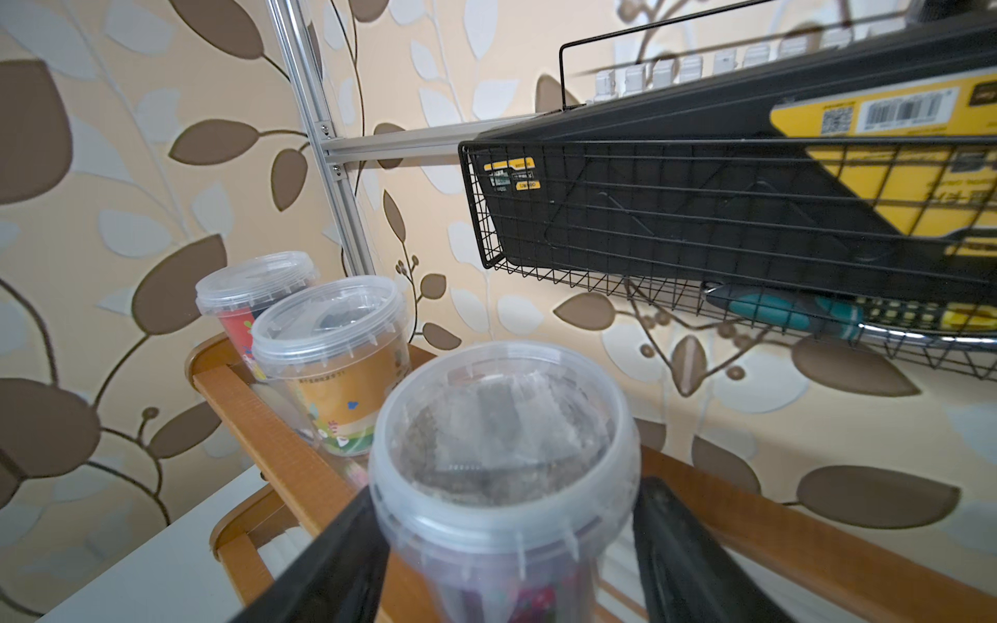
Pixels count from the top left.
State the lateral offset of the container at 330,340 with respect to the gripper tips. A rough figure will do. Don't use digits.
=> left by seventy-six millimetres
The container at 330,340: how far in front of the fingers, along the direction the hand points? A rough figure will do. Don't use digits.
=> sixty-two millimetres
I'm the arm. In my wrist camera, how far is the container at 330,340 above or below where I'm pointing? A rough figure will do. Don't use digits.
=> up by nine millimetres
